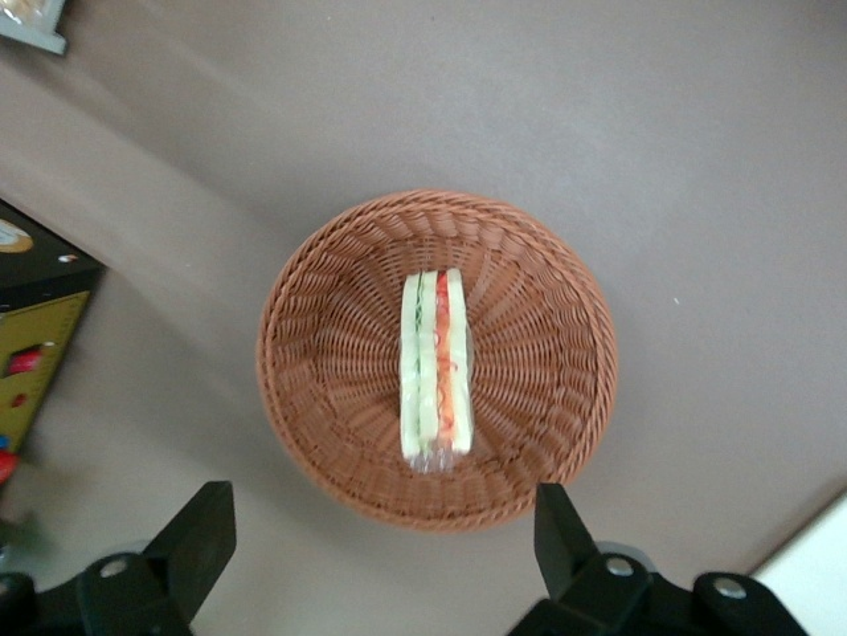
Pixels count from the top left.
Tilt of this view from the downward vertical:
15°
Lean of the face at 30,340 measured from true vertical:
2°
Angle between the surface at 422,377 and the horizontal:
45°
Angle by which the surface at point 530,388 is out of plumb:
84°
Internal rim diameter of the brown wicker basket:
11 in
